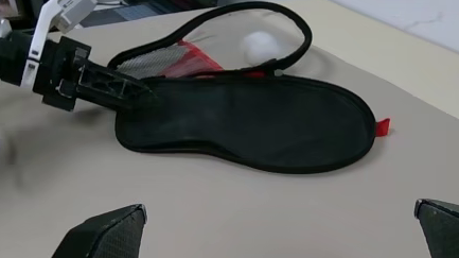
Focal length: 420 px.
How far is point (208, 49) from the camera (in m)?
0.607
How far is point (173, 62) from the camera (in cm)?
54.1
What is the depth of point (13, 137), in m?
0.411
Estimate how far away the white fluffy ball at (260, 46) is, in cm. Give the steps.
True size ≈ 4.6 cm
Opposite edges: (244, 52), (277, 41)
Size in the image = √((277 - 244)² + (52 - 41)²) = 35 px
Distance = focal length × true size / size in the image = 420 × 4.6 / 35 = 55.2 cm
